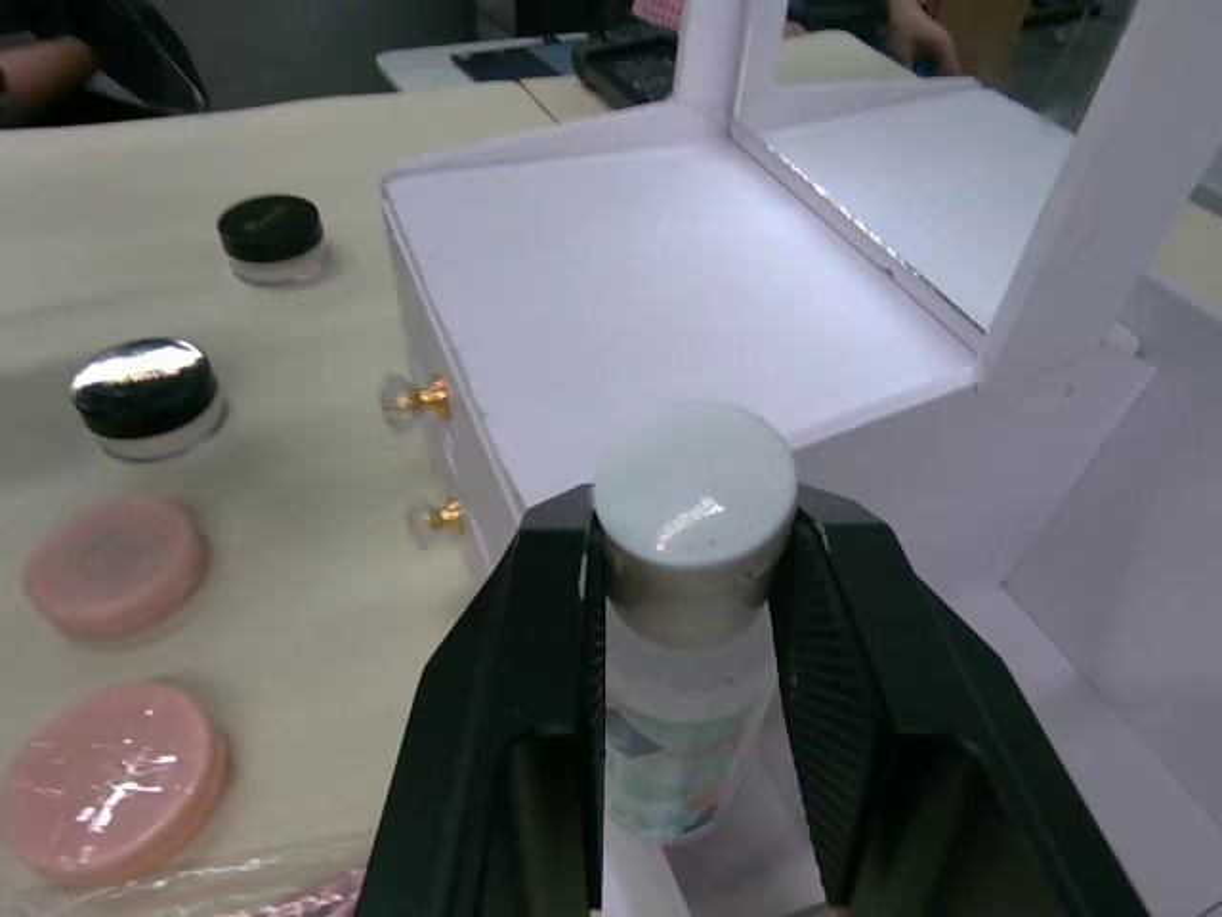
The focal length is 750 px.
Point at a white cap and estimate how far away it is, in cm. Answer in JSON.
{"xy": [697, 488], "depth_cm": 8.4}
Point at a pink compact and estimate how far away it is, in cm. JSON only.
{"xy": [117, 784], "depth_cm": 21.0}
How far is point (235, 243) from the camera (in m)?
0.375
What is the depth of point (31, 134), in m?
0.489
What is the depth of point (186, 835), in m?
0.205
